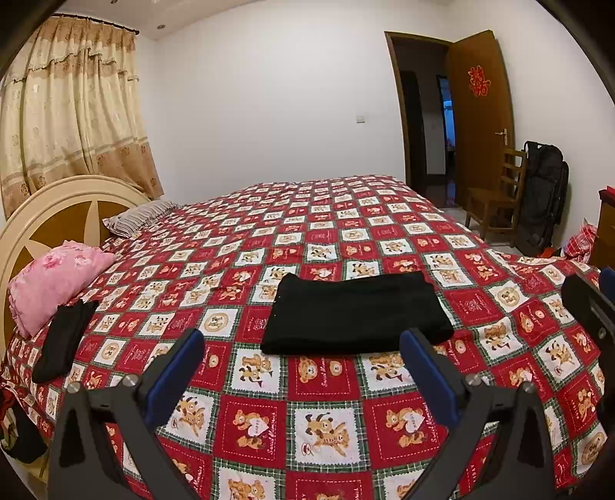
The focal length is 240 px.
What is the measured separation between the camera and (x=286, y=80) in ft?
5.926

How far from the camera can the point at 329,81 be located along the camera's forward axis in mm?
1811

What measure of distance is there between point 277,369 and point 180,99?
8.752 feet

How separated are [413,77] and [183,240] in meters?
4.268

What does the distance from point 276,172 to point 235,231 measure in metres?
1.588

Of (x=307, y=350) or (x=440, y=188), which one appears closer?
(x=307, y=350)

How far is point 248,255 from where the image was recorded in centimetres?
65.1

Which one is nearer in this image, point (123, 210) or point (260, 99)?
point (123, 210)

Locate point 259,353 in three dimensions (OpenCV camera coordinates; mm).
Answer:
(-65, 144, 348)

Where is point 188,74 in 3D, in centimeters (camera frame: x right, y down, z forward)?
(-117.8, -197.0, 166.1)

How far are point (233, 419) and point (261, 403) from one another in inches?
1.80

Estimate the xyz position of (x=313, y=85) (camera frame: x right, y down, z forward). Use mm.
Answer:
(128, -1729, 1839)

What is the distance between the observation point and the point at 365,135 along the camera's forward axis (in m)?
2.077

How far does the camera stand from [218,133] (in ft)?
6.664

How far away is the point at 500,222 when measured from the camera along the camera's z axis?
5.157 feet

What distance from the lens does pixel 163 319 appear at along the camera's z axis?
0.463 metres

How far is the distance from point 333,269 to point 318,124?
2.037 meters

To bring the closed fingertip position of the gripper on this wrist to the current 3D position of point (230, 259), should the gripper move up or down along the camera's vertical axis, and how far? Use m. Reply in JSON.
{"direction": "up", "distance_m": 0.041}

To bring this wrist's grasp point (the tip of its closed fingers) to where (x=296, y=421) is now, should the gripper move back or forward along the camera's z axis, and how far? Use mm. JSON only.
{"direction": "forward", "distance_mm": 113}

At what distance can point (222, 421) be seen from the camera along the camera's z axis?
0.815ft

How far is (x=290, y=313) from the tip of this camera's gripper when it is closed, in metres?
0.243

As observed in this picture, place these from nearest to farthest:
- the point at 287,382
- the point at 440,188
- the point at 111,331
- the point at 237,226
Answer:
the point at 287,382
the point at 111,331
the point at 237,226
the point at 440,188

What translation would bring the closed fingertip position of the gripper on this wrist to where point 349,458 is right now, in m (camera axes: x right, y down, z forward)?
(0.055, 0.184, 0.060)

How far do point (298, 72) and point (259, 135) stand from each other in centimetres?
78.8

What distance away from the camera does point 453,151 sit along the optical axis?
339.0 centimetres

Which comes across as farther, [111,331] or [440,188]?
[440,188]

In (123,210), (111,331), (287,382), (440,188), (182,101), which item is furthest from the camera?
(440,188)
